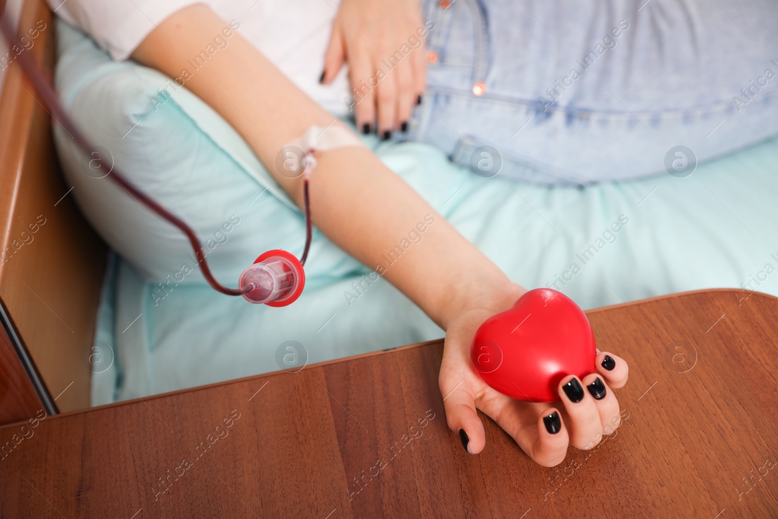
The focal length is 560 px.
[INFO] the red heart stress ball @ <534, 346> width: 6.6 cm
[INFO] the red plastic cap @ <296, 273> width, estimated: 3.0 cm
